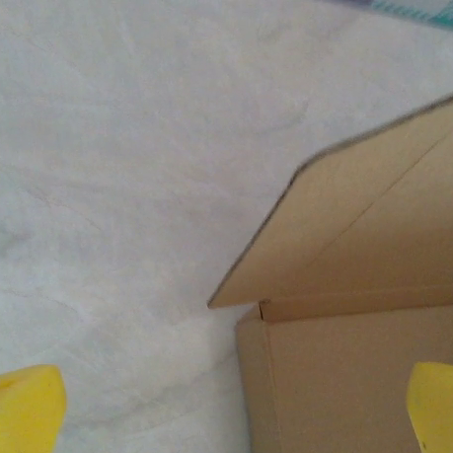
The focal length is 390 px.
Operator: What's the along-axis gap between the gripper tips and the paper box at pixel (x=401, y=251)? Tell me briefly.
Robot: Roughly 4 in ahead of the tips.
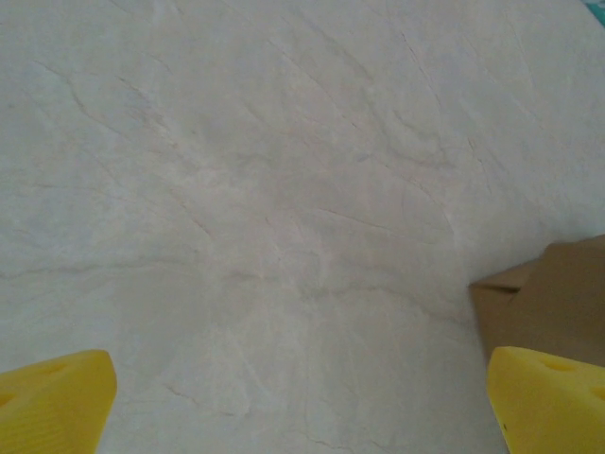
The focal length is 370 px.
Operator: What's the along-axis gap between the gripper tips and the cardboard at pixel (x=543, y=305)? Tell me briefly.
Robot: Roughly 5 in ahead of the tips.
